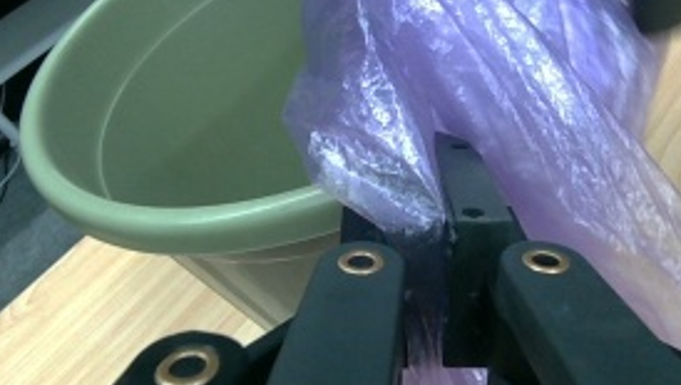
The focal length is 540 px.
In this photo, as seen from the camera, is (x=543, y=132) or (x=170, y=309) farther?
(x=170, y=309)

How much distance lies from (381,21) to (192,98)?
0.177m

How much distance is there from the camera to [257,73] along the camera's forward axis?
0.312 meters

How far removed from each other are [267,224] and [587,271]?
70 millimetres

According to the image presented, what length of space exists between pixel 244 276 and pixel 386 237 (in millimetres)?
89

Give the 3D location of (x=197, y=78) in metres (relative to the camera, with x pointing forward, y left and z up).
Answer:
(0.291, 0.076, 0.061)

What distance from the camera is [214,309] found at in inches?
14.59

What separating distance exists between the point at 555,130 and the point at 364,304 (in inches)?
2.90

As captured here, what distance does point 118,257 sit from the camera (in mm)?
434

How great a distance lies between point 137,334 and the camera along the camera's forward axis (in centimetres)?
37.9

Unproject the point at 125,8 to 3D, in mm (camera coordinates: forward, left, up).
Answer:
(262, 102, 88)

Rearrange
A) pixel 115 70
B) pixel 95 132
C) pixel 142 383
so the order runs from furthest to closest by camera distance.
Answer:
pixel 115 70
pixel 95 132
pixel 142 383

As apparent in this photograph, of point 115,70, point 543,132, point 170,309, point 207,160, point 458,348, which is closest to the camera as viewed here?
point 458,348

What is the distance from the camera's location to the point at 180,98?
0.930 feet

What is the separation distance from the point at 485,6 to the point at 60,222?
1.641 m

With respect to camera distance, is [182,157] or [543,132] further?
[182,157]

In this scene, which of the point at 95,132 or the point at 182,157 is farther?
the point at 182,157

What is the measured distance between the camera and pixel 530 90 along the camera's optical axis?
12.1cm

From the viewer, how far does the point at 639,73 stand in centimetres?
13.1

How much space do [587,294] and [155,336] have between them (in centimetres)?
35.4

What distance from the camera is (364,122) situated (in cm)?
11.0

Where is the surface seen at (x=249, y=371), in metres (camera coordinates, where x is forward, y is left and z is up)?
(0.064, 0.010, -0.020)

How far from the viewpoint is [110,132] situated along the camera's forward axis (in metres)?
0.240
